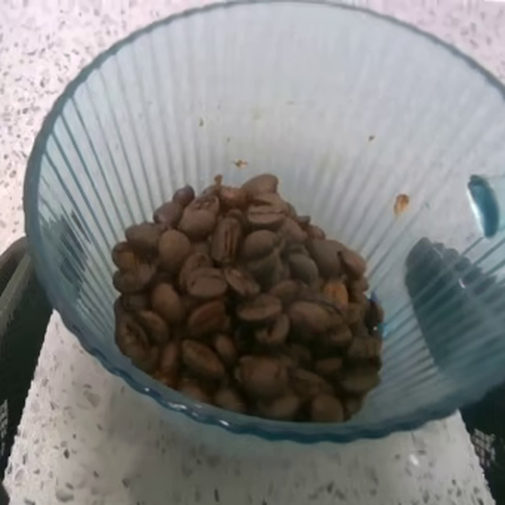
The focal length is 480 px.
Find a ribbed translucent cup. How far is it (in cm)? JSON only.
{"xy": [304, 91], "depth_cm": 12.2}
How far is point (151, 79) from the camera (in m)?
0.113
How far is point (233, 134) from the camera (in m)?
0.130
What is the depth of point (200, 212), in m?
0.121
